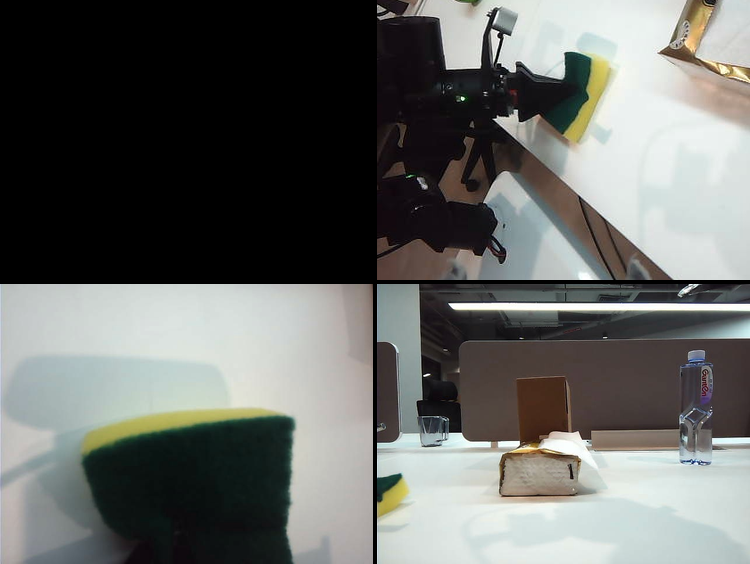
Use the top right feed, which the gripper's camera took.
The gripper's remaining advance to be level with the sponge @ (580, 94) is 0.365 m.
